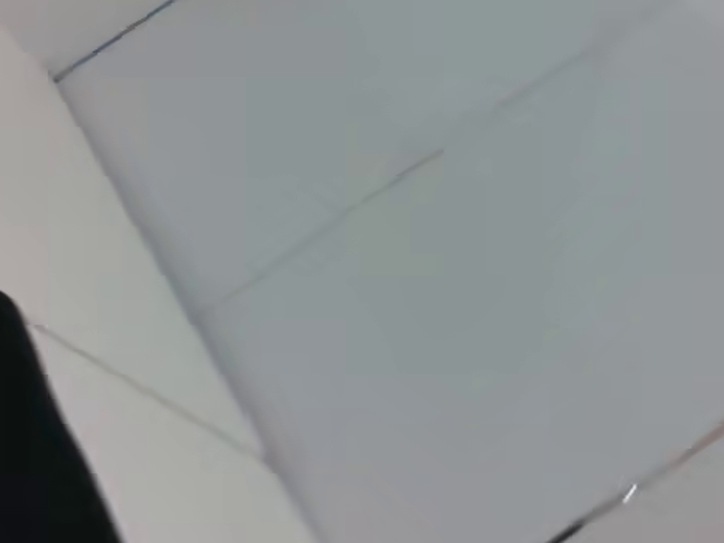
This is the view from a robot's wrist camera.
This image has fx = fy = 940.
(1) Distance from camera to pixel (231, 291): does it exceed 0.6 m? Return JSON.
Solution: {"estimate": true}
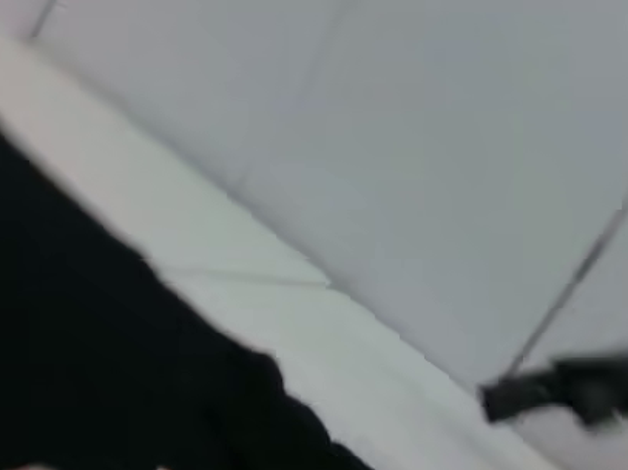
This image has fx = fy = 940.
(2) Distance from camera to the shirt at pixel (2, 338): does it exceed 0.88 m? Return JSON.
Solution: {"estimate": false}
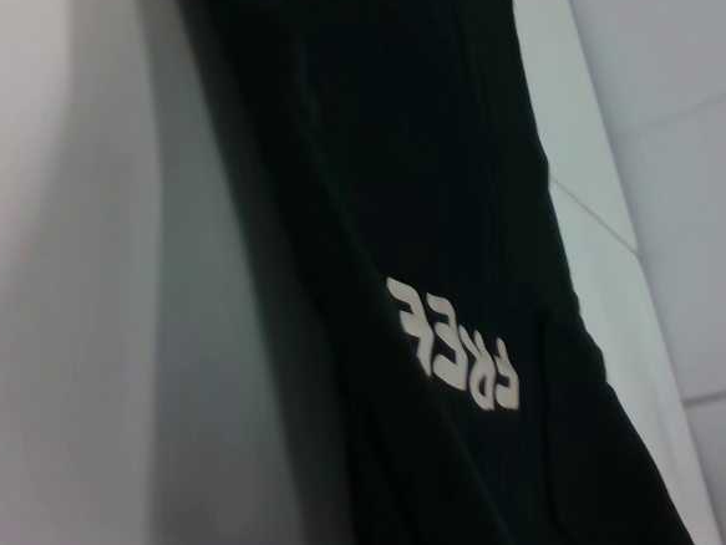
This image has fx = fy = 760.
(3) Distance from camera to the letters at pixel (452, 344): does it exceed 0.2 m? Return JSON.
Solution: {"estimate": true}
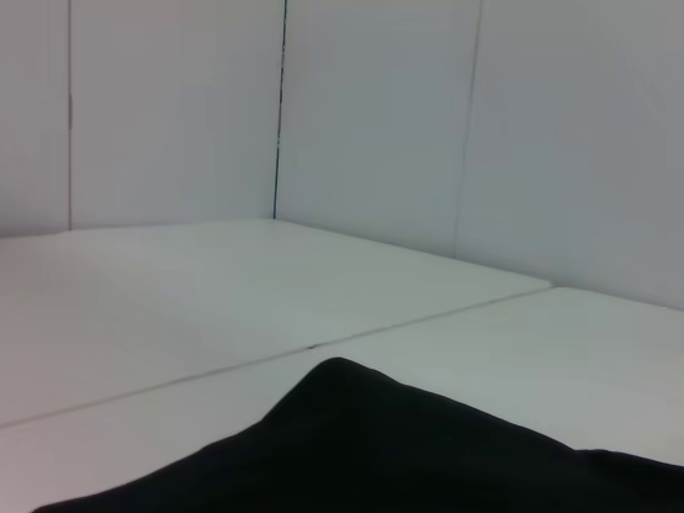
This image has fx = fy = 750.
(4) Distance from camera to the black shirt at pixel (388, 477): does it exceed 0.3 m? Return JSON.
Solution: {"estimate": true}
